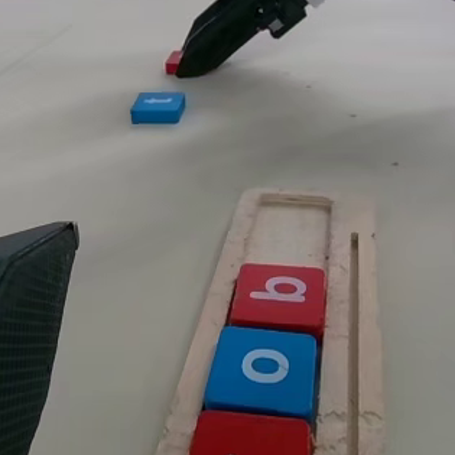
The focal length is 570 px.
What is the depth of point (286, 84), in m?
0.383
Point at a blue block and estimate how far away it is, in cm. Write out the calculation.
Pixel: (262, 374)
Opposite edges: (212, 366), (314, 378)
Size in pixels = sqrt((314 - 212)**2 + (378 - 366)**2) = 103 px
Real size ~ 2.9 cm
Depth = focal length * real size / size in pixels = 570 * 2.9 / 103 = 16.0 cm
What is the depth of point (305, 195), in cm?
25.2
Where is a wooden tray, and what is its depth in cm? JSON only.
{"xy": [322, 230], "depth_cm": 23.1}
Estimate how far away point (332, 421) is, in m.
0.150
